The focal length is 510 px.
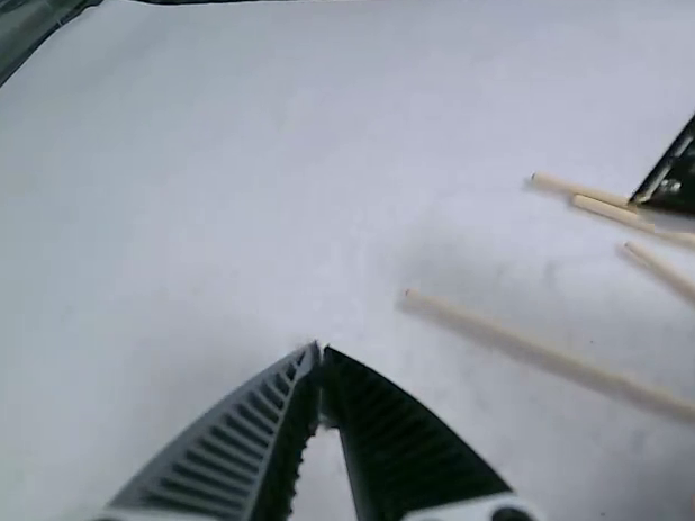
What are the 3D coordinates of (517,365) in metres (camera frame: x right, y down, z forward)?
(0.063, 0.039, 0.193)

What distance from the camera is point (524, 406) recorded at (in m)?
0.186

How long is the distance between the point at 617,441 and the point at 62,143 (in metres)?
0.308

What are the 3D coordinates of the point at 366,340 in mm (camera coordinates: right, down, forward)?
(7, 32, 206)

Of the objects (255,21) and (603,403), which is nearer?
(603,403)

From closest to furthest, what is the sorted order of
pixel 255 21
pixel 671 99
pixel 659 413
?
pixel 659 413 → pixel 671 99 → pixel 255 21

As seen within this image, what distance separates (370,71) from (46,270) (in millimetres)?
196

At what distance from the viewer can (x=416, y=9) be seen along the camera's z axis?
30.2cm

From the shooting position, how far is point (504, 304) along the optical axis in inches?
8.11

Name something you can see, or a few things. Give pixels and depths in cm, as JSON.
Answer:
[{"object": "chopstick", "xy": [551, 352], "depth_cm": 19.4}]

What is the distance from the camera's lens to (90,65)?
1.070ft

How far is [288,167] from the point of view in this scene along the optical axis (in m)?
0.258

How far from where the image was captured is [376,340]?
0.675ft

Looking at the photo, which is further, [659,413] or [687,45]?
[687,45]

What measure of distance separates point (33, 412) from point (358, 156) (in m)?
0.183

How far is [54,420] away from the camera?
20.8 centimetres

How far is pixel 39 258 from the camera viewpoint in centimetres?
25.2

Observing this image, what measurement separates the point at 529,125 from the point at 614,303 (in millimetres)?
96
